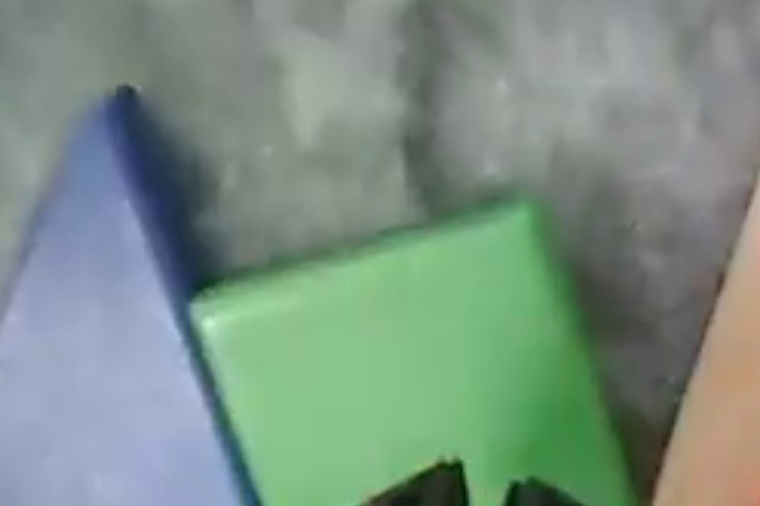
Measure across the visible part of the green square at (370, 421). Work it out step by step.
Physical size ≈ 3.7 cm
Opposite edges: (239, 461), (591, 355)
Size in the image = √((591 − 239)² + (461 − 355)²) = 368 px
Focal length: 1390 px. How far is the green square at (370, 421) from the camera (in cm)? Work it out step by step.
Depth = focal length × physical size / size in the image = 1390 × 3.7 / 368 = 14.0 cm
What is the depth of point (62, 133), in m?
0.144
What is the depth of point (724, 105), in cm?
13.8
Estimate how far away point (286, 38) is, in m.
0.140
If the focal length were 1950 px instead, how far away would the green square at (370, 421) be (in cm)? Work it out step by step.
Depth = focal length × physical size / size in the image = 1950 × 3.7 / 368 = 19.6 cm
